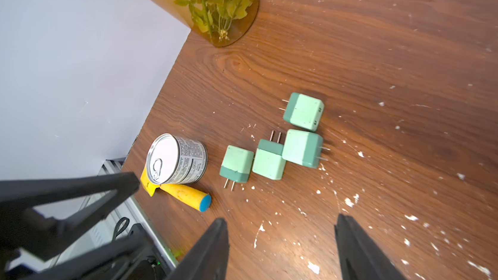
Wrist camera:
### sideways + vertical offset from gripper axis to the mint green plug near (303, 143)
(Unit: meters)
right: 0.037 m, down: 0.065 m

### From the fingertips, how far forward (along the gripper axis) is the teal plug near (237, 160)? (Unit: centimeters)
about 18.7 cm

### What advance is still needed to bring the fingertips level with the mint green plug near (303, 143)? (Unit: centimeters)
about 16.6 cm

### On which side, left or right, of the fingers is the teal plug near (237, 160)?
left

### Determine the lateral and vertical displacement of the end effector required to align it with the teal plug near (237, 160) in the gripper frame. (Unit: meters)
left: 0.060 m, down: 0.111 m

